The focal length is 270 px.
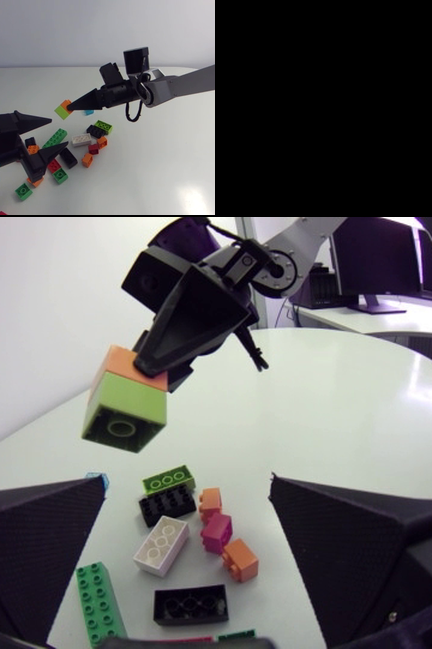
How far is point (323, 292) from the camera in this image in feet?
4.00

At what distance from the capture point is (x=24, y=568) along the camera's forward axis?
0.05 m

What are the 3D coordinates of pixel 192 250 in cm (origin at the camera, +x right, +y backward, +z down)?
(-1.9, -22.4, -17.7)

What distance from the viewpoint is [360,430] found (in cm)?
40.5

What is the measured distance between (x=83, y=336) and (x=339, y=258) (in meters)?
1.12

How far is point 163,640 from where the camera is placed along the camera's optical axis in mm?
190

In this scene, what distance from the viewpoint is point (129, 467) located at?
0.41 metres

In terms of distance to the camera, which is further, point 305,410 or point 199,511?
point 305,410

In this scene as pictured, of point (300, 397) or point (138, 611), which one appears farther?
point (300, 397)

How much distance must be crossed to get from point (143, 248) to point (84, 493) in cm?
94.2

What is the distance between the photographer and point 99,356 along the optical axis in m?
0.74

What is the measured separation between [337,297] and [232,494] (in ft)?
4.50

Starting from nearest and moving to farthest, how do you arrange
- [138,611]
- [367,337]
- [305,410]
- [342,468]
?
1. [138,611]
2. [342,468]
3. [305,410]
4. [367,337]

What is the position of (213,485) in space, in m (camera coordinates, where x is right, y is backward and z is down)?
(-0.003, -0.355, 0.069)

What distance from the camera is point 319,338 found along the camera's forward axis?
0.83 meters

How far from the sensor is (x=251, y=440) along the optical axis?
42.7 centimetres

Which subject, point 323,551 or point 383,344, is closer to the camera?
point 323,551

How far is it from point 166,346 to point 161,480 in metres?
0.25

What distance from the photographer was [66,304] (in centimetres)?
60.0

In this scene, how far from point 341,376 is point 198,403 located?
33.6cm

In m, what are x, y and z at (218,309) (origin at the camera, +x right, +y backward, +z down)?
(0.003, -0.158, -0.076)

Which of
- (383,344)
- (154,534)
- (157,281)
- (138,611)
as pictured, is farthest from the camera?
(383,344)

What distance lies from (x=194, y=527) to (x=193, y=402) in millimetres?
310
